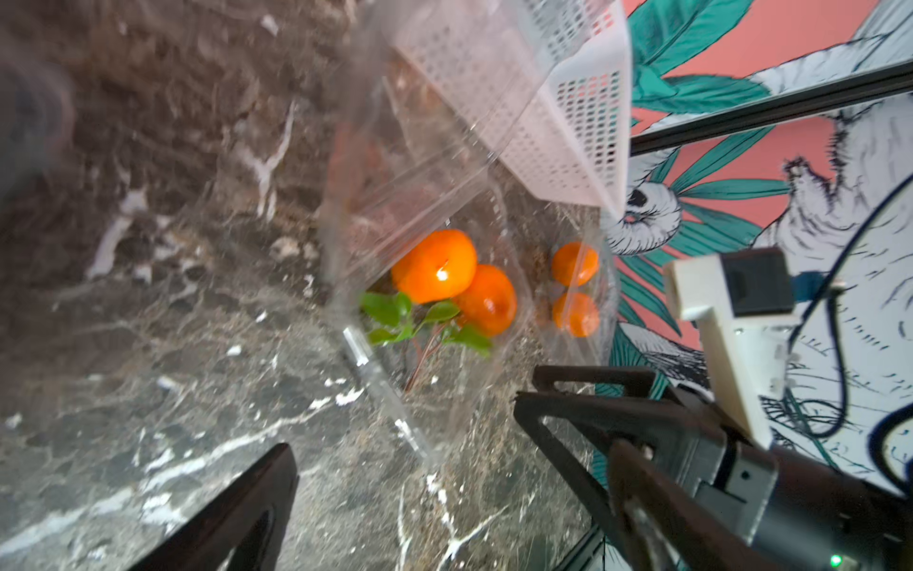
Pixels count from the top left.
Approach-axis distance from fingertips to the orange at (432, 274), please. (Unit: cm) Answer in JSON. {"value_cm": 13.0}
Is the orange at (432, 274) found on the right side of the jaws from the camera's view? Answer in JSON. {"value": false}
